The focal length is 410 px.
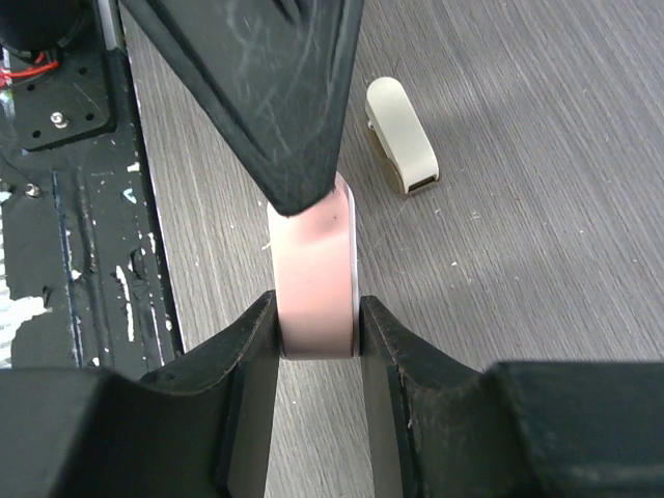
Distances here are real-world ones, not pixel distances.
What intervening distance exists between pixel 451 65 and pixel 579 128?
9.2 cm

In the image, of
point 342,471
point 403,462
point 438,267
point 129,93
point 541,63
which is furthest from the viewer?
point 129,93

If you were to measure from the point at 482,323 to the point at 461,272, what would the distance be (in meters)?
0.032

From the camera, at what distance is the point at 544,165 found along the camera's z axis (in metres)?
0.254

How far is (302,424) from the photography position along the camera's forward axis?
0.231 m

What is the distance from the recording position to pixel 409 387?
0.068 metres

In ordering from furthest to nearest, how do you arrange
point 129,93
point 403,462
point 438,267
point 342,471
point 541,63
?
1. point 129,93
2. point 541,63
3. point 438,267
4. point 342,471
5. point 403,462

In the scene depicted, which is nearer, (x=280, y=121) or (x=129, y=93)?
(x=280, y=121)

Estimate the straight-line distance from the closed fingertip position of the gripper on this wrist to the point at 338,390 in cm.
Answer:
10.5

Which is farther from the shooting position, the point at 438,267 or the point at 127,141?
the point at 127,141

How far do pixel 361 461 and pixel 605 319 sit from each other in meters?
0.159

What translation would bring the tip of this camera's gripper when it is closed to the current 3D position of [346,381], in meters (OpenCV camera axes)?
(0.013, 0.056, 0.085)

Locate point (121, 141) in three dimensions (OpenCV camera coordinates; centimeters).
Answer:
(-14.5, -7.9, 28.7)

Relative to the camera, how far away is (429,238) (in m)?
0.250

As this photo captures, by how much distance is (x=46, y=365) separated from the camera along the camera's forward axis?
251mm

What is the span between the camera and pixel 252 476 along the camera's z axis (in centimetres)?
9.4

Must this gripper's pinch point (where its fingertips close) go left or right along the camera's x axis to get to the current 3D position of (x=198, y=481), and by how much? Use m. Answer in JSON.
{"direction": "left", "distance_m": 0.018}

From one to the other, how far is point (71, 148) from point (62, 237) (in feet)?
0.216

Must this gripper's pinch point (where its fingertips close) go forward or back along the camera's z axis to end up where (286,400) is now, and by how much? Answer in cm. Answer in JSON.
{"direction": "forward", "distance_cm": 8.6}

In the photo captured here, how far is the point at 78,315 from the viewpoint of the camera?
0.846ft

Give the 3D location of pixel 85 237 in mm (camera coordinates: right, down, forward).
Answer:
(-161, -11, 271)

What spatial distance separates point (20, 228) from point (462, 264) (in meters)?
0.293

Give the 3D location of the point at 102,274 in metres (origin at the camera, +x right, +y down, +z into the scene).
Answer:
(-0.146, 0.013, 0.264)

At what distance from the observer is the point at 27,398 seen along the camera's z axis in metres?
0.033

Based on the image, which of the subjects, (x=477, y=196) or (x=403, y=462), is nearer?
(x=403, y=462)

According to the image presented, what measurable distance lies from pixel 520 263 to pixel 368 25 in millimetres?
196

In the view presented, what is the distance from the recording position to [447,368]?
0.079 meters
